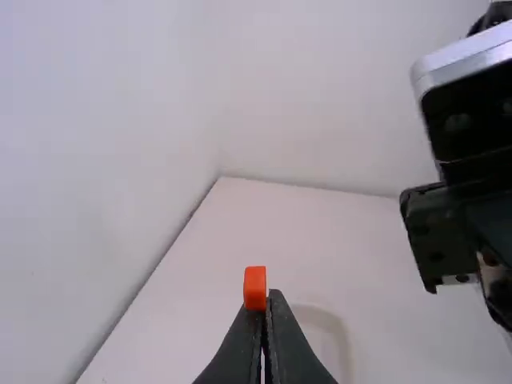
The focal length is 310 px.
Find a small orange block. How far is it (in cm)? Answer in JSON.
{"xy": [254, 286], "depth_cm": 7.6}
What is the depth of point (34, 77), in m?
0.346
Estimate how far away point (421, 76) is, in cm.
11.8
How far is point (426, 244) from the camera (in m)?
0.155
